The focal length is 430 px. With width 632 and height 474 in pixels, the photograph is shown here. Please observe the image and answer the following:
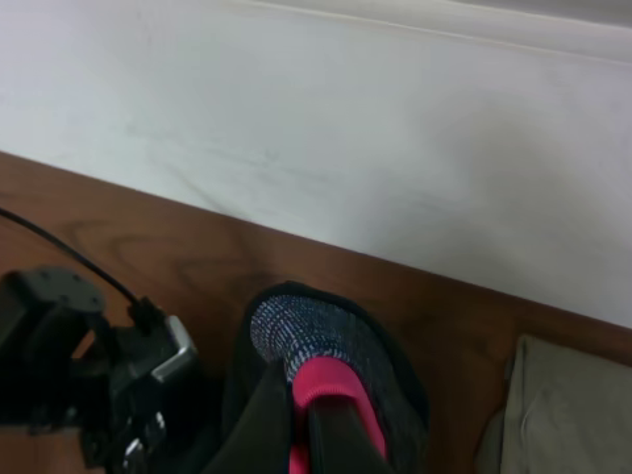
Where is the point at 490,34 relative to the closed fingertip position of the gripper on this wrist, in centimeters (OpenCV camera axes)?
(13.9, -19.1, 23.9)

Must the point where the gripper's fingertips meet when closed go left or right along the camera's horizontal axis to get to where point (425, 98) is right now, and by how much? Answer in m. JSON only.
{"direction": "right", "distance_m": 0.105}

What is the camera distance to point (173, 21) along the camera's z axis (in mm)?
414

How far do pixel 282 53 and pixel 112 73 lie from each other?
233 mm

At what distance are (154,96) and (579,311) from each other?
612 mm

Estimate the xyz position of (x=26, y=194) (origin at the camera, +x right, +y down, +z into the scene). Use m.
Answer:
(-0.490, -0.072, 0.701)

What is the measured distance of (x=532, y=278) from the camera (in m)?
0.553

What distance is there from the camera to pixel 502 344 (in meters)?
0.561

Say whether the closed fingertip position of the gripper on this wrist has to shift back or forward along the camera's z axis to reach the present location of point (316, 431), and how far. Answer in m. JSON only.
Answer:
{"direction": "back", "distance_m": 0.032}

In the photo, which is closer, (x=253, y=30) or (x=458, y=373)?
(x=253, y=30)

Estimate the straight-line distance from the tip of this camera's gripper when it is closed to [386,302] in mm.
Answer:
511

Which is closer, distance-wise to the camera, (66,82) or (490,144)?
(490,144)

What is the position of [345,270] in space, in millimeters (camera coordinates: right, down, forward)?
(42, 49, 621)

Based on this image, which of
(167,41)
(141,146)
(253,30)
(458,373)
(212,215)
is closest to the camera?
(253,30)

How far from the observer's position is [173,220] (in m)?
0.671

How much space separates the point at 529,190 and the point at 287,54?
0.277m

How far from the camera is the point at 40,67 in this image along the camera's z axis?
0.533m

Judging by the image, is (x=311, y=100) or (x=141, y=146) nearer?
(x=311, y=100)

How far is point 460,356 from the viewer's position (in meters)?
0.553

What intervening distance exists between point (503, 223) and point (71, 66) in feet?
1.806

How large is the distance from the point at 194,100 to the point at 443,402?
46.6 centimetres

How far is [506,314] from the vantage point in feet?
1.913

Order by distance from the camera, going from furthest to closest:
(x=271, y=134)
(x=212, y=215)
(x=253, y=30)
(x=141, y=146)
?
1. (x=212, y=215)
2. (x=141, y=146)
3. (x=271, y=134)
4. (x=253, y=30)

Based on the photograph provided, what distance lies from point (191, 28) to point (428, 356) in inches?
18.42

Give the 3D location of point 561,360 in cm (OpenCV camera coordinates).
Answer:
(28.2, 14.1, 49.8)

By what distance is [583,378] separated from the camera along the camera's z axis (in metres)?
0.488

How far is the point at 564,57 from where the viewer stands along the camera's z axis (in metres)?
0.330
